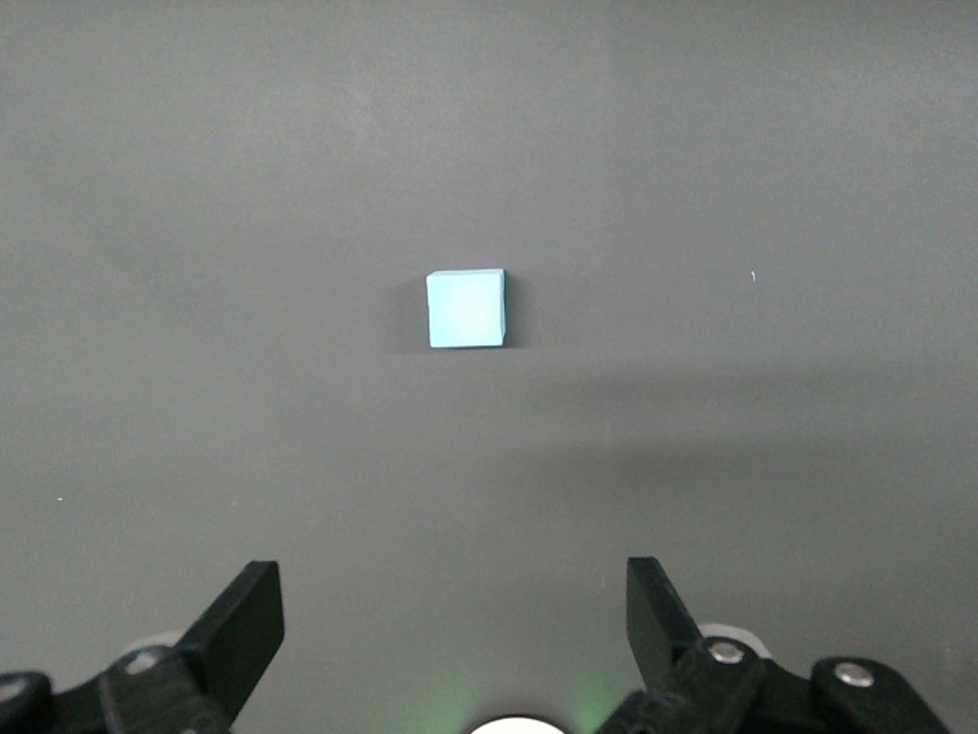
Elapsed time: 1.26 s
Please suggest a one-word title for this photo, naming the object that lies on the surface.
Cube

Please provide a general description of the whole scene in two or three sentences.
A single light blue block rests on a plain grey surface, with soft shadows on either side of it. Two black gripper fingers extend into view from the lower left and lower right. A bright white rounded shape is partly visible at the bottom edge, with a faint green glow around it.

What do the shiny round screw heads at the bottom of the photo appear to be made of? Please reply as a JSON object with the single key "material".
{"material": "metal"}

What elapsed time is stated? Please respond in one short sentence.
The stated elapsed time is 1.26 s.

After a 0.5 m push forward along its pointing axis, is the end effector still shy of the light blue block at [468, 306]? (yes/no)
No

